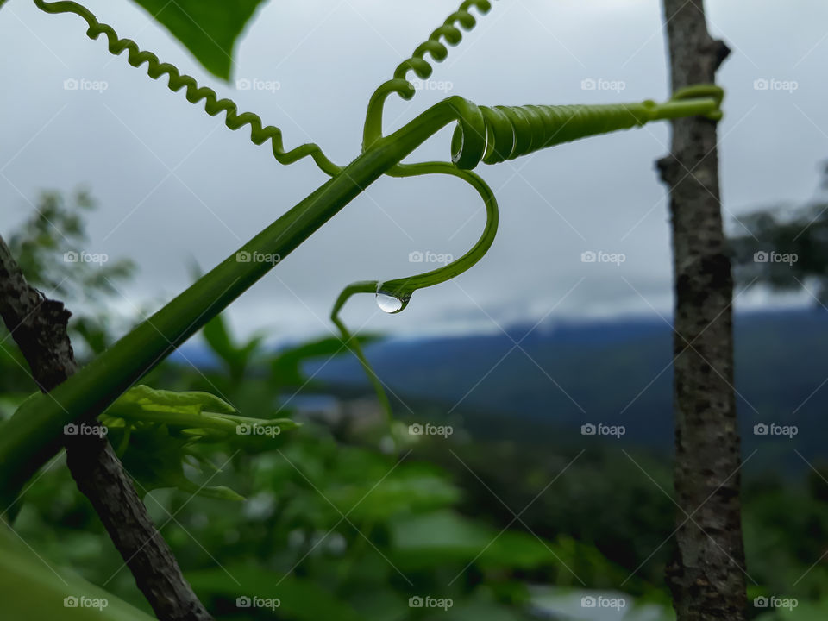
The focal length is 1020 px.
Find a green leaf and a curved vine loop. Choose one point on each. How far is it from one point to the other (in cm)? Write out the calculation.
Green leaf: pixel (172, 401), depth ≈ 15.7 cm
Curved vine loop: pixel (421, 280), depth ≈ 16.2 cm
Gap across the image ≈ 4.3 cm
Depth gap = 16.2 − 15.7 = 0.5 cm
Straight-line distance = √(gap across the image² + depth gap²) = √(4.3² + 0.5²) = 4.3 cm
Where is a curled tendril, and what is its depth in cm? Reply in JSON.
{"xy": [568, 123], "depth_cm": 16.6}
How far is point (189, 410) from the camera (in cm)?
15.8
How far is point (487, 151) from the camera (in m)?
0.16
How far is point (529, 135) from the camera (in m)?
0.16
